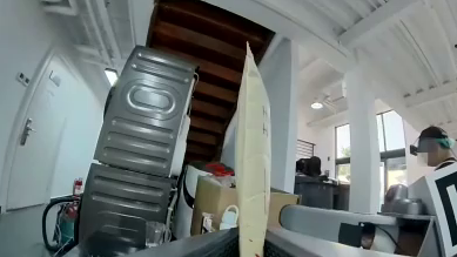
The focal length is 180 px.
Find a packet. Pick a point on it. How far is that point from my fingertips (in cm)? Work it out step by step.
Where the fingertips would meet: pixel (257, 223), depth ~ 11.0 cm
Packet: pixel (253, 200), depth ~ 8.8 cm
Ahead = object depth - fingertip depth = 8.8 - 11.0 = -2.2 cm
Right of the fingertips ~ -0.4 cm
Down from the fingertips ~ -2.4 cm
Straight-line distance = sqrt(ahead**2 + right**2 + down**2) = sqrt((-2.2)**2 + (-0.4)**2 + (-2.4)**2) = 3.3 cm
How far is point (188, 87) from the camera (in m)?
1.177
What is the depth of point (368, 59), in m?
1.957
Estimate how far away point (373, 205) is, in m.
1.420
